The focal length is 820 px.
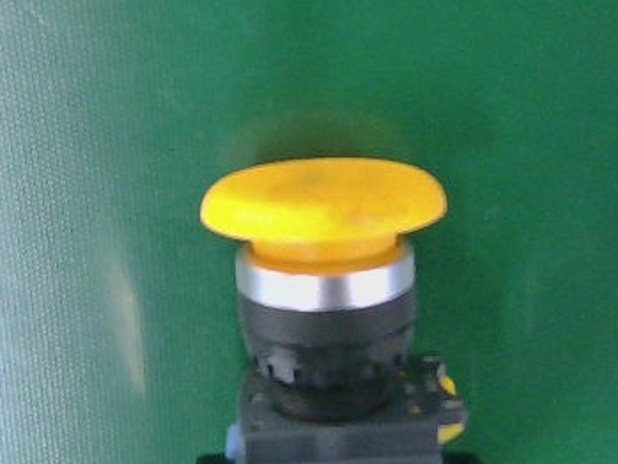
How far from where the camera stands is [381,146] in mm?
152

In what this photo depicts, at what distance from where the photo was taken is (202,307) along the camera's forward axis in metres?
0.16

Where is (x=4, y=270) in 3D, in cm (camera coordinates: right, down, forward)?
(-5.8, 0.7, 15.6)

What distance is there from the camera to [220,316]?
0.518 ft

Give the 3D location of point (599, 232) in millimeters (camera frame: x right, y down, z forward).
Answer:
(54, 0, 156)

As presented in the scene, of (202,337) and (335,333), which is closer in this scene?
(335,333)

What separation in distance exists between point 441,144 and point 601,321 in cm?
4.6

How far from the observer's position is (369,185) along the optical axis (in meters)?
0.14

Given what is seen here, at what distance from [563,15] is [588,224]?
0.127 ft

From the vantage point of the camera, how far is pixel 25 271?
15.6 cm

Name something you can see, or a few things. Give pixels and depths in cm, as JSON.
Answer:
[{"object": "yellow button", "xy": [321, 206], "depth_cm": 13.2}]

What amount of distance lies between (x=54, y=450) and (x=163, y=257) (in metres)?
0.04

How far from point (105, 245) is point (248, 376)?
0.04m

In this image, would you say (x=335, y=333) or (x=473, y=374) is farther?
(x=473, y=374)

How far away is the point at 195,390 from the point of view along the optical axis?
161 millimetres

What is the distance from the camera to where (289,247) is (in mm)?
136

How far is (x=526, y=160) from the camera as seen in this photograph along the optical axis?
0.15 meters

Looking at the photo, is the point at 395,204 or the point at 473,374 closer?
the point at 395,204
